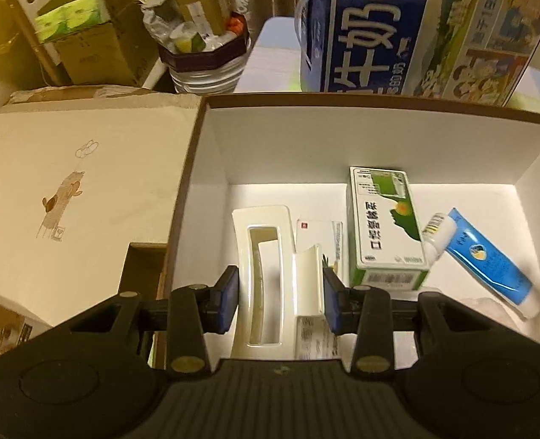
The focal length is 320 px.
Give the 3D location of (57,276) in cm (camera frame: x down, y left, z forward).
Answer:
(13.4, 46.7, 57.5)

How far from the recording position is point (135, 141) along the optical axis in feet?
2.44

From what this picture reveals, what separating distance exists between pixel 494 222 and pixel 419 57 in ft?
0.62

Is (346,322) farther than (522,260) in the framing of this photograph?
No

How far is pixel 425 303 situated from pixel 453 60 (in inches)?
11.55

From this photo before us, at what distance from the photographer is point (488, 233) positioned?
0.893ft

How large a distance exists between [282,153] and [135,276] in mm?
319

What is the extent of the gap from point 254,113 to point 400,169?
15.2 cm

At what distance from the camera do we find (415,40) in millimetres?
239

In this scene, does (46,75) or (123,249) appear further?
(46,75)

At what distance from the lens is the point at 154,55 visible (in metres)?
0.96

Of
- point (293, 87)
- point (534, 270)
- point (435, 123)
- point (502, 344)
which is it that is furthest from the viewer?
point (293, 87)

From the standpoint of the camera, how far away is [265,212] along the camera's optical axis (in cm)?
16.3

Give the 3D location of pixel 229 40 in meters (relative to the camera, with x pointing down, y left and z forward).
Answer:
(-0.539, 0.128, 0.845)

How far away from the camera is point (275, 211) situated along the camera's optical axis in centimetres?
16.3

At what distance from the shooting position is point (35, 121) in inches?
33.67

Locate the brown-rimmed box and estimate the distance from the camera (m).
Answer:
(374,102), 0.214 m

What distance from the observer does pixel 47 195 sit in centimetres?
68.7
